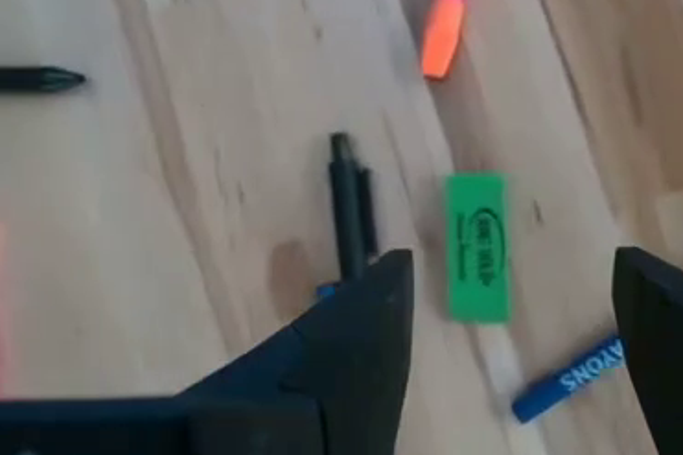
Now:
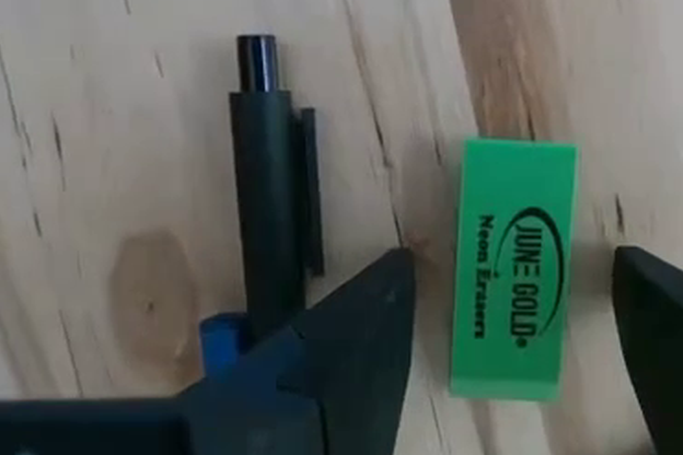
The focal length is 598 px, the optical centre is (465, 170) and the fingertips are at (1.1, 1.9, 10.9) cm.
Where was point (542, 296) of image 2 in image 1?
[494, 255]
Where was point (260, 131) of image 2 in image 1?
[343, 182]
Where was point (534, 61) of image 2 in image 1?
[481, 133]
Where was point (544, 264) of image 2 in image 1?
[493, 237]
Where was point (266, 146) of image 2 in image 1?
[346, 189]
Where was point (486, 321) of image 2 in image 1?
[465, 272]
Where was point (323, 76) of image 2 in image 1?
[372, 150]
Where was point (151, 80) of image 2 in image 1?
[288, 161]
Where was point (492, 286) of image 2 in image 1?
[467, 252]
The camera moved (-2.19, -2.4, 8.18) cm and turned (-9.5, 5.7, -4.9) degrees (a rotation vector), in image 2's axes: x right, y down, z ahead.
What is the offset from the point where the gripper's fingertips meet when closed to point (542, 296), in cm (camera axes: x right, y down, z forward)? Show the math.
Same point in image 1: (494, 255)
Lens distortion: small
With the camera's turn undone = (494, 255) rotated by (9.5, -5.7, 4.9) degrees = (431, 155)
Shift in y = 155 − 296 = -141 px
Pixels from centre = 155 − 170 = -15 px
Depth = (focal length × move down − pixels from centre × move ahead) ÷ shift = (598 × (-2.4) − (-15) × 8.18) ÷ (-141) = (-1435.2 − (-122.7)) ÷ (-141) = -1312.5 ÷ (-141) = 9.3 cm
Right of the camera = (x − centre x) × depth ÷ focal length = (542 − 465) × 9.3 ÷ 598 = 1.2 cm
Down from the camera = (y − centre y) × depth ÷ focal length = (296 − 170) × 9.3 ÷ 598 = 2.0 cm
From the fingertips = (right, down, depth) − fingertips = (1.2, 2.0, 9.3) − (1.1, 1.9, 10.9) = (0.1, 0.1, -1.6) cm
Between the fingers? yes
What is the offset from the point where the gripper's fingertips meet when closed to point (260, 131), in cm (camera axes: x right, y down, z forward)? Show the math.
Same point in image 1: (343, 182)
Lens distortion: small
With the camera's turn undone = (343, 182) rotated by (9.5, -5.7, 4.9) degrees = (281, 68)
Shift in y = 68 − 131 = -63 px
Pixels from centre = 68 − 170 = -102 px
Depth = (focal length × move down − pixels from centre × move ahead) ÷ shift = (598 × (-2.4) − (-102) × 8.18) ÷ (-63) = (-1435.2 − (-834.36)) ÷ (-63) = -600.84 ÷ (-63) = 9.5 cm
Right of the camera = (x − centre x) × depth ÷ focal length = (260 − 465) × 9.5 ÷ 598 = -3.3 cm
Down from the camera = (y − centre y) × depth ÷ focal length = (131 − 170) × 9.5 ÷ 598 = -0.6 cm
From the fingertips = (right, down, depth) − fingertips = (-3.3, -0.6, 9.5) − (1.1, 1.9, 10.9) = (-4.4, -2.5, -1.4) cm
Between the fingers? no
